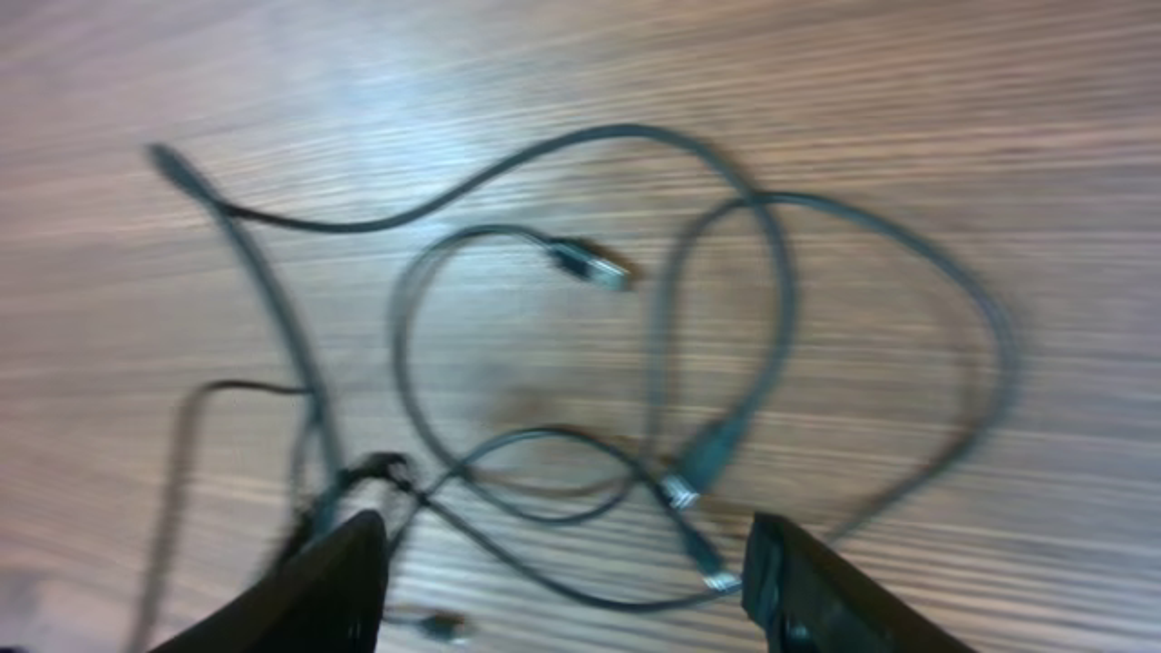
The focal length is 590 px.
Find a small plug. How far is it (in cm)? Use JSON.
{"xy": [583, 260], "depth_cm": 23.2}
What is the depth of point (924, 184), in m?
0.190
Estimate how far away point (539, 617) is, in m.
0.269
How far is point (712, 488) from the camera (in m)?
0.230
